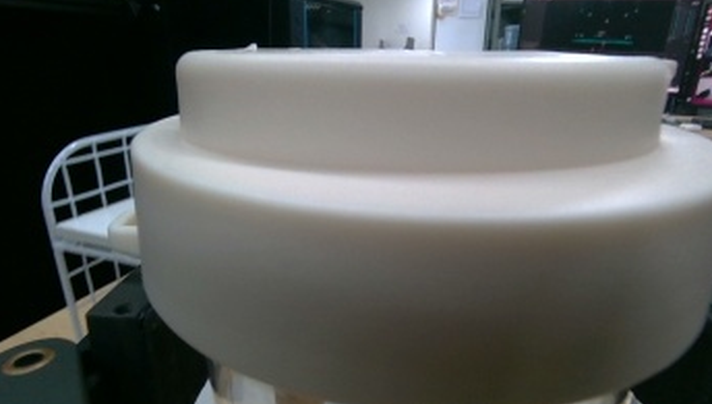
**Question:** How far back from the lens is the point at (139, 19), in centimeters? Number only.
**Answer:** 134.2

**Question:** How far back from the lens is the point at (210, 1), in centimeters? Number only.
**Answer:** 136.0

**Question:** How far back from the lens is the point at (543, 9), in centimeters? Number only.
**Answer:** 177.5

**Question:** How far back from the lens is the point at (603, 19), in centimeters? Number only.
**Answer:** 170.9

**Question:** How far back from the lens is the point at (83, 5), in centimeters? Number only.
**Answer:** 119.7

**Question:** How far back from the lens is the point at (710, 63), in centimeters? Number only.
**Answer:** 161.2

